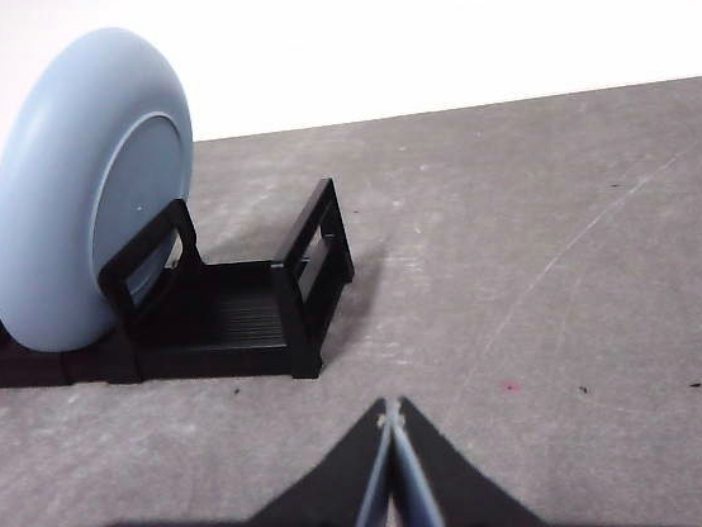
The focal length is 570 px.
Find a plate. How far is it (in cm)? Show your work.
Location: (96, 155)
Endpoints: (5, 324), (160, 54)
Apparent size = √((160 - 5)² + (324 - 54)²) = 311 px
Real size ≈ 17.1 cm
Depth = focal length × real size / apparent size = 570 × 17.1 / 311 = 31.3 cm
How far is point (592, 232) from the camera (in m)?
0.419
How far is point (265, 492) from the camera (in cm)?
27.1
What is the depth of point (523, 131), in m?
0.621
